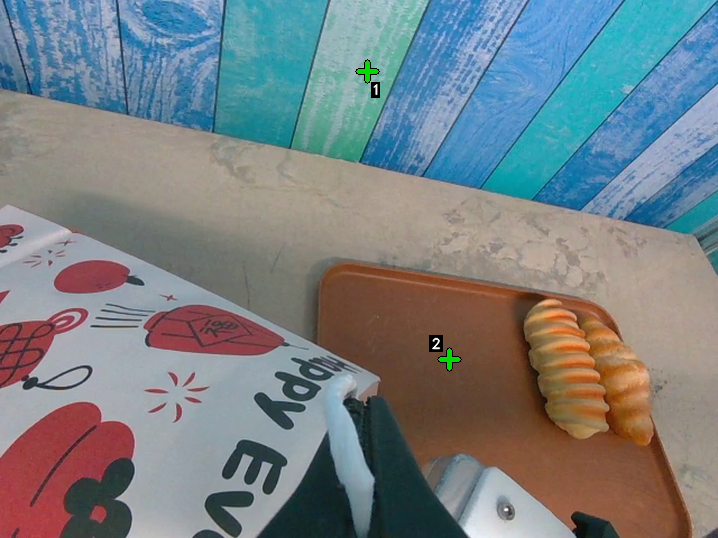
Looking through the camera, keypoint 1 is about 48.4 cm away.
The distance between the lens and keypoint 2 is 44.5 cm.
